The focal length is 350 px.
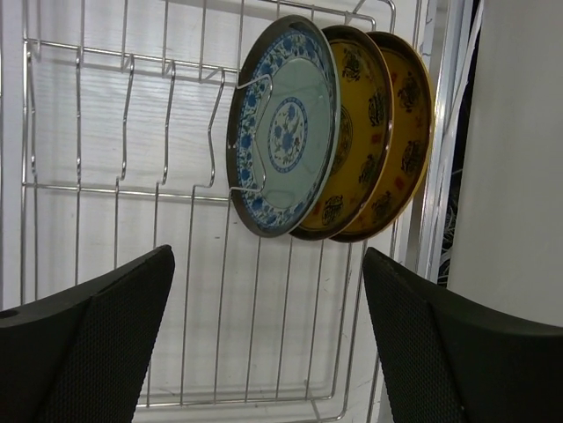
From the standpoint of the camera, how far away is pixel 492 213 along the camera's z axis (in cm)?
37.8

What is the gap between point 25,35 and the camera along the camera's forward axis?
27.4 centimetres

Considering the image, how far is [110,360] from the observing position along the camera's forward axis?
9.5cm

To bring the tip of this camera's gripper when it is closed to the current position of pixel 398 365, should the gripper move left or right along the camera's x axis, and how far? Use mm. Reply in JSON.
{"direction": "right", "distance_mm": 42}

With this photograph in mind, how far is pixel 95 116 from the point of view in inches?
11.53

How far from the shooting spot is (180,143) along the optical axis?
30.9 cm

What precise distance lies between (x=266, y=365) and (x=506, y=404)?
1.068 feet

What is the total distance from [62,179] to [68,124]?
1.84 inches

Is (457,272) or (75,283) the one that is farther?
(457,272)

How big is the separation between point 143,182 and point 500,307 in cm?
37.8

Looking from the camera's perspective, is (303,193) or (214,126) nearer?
(303,193)

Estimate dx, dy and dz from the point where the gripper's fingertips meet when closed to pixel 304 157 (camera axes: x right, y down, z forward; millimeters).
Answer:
(22, -56, 80)

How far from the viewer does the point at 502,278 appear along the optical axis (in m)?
0.357

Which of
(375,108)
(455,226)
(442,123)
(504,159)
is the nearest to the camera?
(375,108)

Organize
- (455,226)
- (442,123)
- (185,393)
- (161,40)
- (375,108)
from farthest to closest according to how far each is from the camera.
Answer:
(455,226) > (442,123) > (185,393) > (161,40) > (375,108)

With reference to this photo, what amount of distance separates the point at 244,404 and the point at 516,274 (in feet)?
1.005

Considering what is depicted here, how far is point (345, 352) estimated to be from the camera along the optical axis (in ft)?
1.218

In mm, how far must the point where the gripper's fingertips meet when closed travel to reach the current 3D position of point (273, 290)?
205

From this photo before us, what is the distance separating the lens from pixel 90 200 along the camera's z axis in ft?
0.988

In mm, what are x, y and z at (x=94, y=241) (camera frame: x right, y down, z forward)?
(-168, 22, 306)

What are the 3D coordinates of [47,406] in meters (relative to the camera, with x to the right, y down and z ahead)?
(-0.050, 0.040, 0.073)

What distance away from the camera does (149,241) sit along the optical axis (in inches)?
12.43

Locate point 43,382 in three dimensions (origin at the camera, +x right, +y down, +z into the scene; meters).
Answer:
(-0.048, 0.033, 0.069)

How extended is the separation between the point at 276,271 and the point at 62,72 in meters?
0.256

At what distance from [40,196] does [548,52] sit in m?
0.484

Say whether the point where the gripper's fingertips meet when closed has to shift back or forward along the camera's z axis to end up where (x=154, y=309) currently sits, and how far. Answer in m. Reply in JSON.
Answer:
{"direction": "back", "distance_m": 0.022}

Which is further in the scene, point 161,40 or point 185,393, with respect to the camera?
point 185,393
